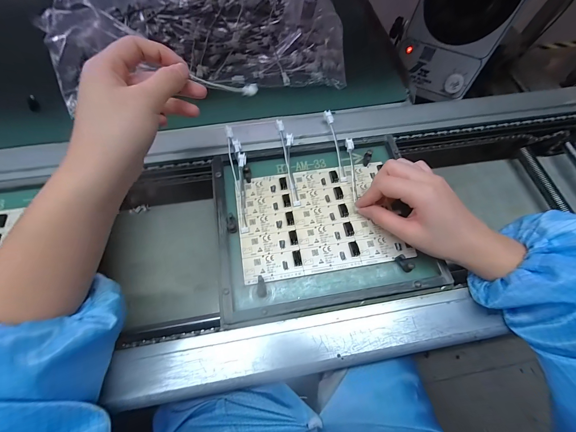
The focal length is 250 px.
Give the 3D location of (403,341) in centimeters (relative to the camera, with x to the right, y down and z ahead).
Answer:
(11.1, 12.0, 23.9)

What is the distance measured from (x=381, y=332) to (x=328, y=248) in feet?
0.319

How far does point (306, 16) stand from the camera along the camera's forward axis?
393 mm

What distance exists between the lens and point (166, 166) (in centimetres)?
32.8

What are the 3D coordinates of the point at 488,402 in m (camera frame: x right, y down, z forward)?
(0.678, 0.631, 0.845)

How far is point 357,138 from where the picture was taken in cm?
33.5

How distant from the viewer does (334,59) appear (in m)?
0.393

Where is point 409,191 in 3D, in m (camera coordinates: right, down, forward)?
(0.117, -0.023, 0.242)

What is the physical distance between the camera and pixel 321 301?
10.03 inches

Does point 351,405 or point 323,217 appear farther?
point 351,405

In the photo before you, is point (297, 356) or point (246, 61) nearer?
point (297, 356)

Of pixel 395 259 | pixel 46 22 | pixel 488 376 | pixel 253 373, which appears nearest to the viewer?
pixel 253 373

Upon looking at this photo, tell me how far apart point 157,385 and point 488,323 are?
0.317 m

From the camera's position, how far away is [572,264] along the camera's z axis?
0.614ft

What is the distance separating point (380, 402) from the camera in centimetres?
38.0

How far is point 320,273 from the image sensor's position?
27.5cm

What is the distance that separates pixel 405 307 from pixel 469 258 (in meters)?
0.076

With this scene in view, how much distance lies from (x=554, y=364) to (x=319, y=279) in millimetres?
212

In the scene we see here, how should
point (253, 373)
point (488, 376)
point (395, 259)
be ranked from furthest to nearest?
point (488, 376) > point (395, 259) > point (253, 373)

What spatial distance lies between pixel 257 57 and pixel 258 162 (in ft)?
0.630

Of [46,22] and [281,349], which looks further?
[46,22]

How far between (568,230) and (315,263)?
220 mm

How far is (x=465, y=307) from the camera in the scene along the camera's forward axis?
0.832 ft
